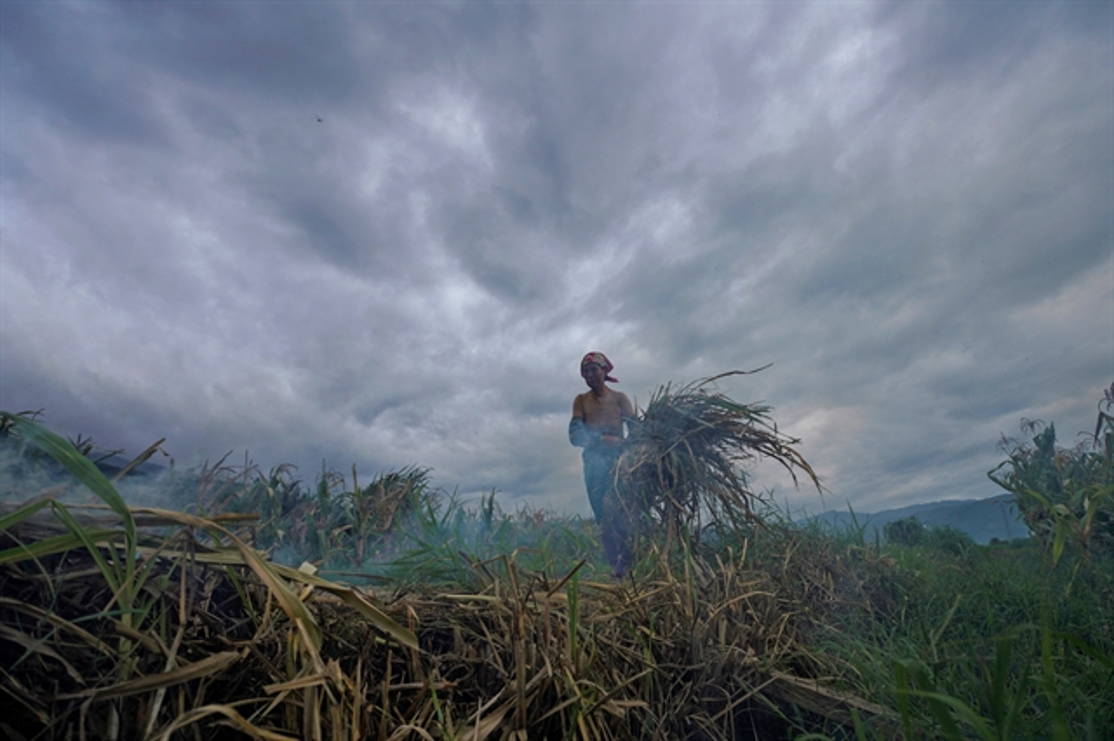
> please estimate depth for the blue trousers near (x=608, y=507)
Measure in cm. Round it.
436 cm
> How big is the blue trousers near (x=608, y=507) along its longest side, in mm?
860 mm
